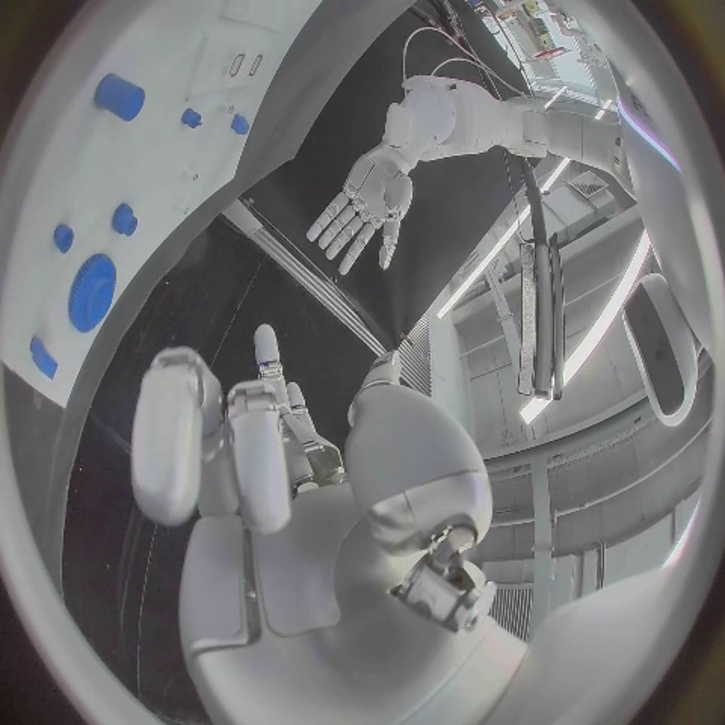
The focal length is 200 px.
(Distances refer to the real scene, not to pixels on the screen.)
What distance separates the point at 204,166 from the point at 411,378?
1489 mm

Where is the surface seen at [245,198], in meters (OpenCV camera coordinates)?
(-0.521, -0.620, 0.761)

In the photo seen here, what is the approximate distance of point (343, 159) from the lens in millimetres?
750

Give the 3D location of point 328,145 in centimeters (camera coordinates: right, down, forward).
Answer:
(-12.0, -76.9, 70.4)

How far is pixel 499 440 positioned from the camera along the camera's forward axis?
1.96 meters

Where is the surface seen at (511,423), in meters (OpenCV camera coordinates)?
(1.802, 0.568, 1.917)

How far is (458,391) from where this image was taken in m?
2.23

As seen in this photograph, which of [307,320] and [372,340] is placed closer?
[307,320]

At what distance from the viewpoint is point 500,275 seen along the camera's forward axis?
249.6cm

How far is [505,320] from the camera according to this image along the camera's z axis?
1992mm

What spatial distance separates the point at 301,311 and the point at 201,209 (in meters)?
0.65

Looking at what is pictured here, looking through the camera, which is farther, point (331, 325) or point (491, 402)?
point (491, 402)

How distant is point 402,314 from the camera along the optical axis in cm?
127.5

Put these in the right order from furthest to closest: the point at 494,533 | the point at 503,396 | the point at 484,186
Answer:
the point at 503,396
the point at 494,533
the point at 484,186

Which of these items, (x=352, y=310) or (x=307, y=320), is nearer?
(x=307, y=320)

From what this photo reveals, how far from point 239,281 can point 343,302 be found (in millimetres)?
588

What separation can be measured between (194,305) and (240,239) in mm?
291

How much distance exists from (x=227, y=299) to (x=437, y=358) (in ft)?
6.21

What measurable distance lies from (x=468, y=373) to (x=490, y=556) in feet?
6.17

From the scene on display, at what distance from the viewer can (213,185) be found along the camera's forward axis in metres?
0.20

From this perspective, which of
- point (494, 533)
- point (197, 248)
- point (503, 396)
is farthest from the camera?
point (503, 396)

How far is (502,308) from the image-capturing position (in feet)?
6.79

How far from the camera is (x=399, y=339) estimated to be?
1.37m
